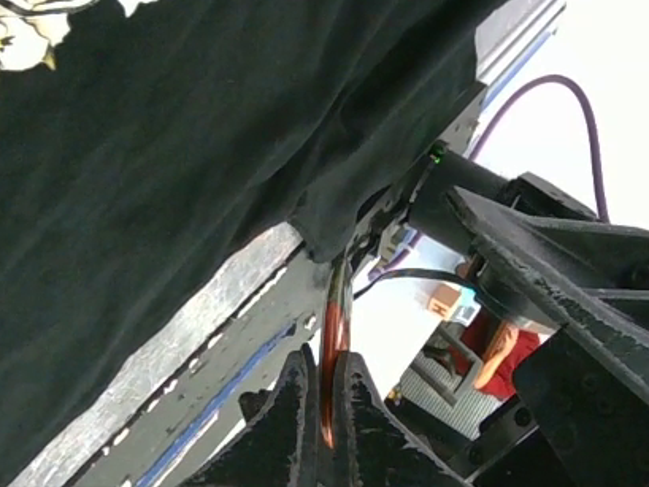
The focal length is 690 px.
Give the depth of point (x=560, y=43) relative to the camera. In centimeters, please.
Roughly 71.4 centimetres
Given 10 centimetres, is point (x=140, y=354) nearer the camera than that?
Nope
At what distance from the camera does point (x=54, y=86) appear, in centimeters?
Roughly 17.6 centimetres
